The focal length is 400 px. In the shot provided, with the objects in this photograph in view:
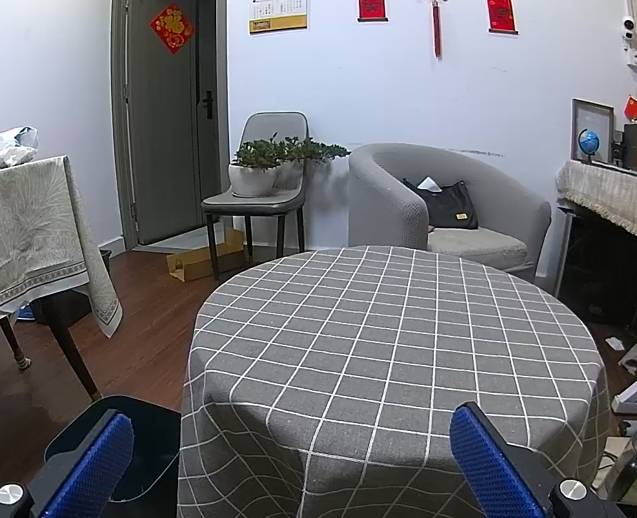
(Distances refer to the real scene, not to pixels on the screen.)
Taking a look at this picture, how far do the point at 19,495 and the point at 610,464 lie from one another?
118.0 centimetres

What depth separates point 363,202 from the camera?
1.41 metres

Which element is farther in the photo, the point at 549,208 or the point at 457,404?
the point at 549,208

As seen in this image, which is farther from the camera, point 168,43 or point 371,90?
point 168,43

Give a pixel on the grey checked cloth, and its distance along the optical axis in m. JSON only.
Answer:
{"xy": [394, 336], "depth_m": 0.407}

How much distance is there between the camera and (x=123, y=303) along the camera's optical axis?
168.9 cm

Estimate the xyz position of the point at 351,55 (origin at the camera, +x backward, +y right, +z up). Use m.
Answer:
(-1.766, 0.174, 1.000)

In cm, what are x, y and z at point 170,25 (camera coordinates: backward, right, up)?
(-240.5, -103.7, 174.6)

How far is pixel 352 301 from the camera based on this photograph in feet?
1.61

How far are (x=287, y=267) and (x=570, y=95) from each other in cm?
175.7

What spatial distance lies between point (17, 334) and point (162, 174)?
164.1 cm

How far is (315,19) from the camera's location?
1.75m

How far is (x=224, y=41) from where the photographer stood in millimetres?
1909

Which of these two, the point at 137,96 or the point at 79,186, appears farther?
the point at 137,96

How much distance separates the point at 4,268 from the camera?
0.59 metres

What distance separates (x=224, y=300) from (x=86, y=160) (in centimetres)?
217.9

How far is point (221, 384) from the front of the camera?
0.32m

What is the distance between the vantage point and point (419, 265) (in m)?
0.62
